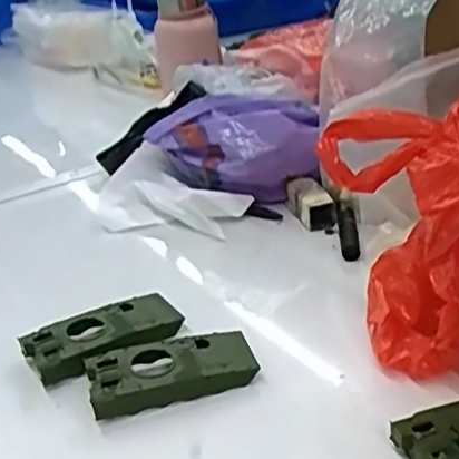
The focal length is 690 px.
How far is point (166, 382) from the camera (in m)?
0.430
